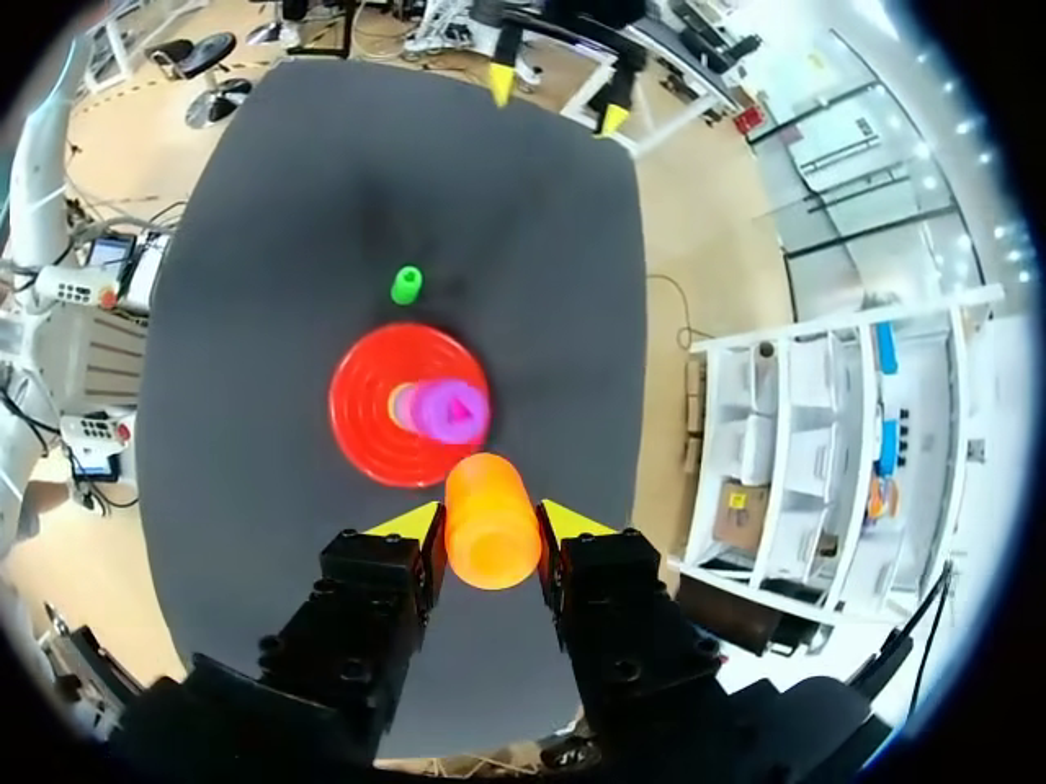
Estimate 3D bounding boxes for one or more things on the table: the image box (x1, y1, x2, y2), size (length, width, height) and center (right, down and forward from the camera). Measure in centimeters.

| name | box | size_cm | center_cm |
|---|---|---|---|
| green cylinder | [391, 266, 423, 305] | [3.0, 2.9, 5.2] | [-11.9, -10.5, 33.2] |

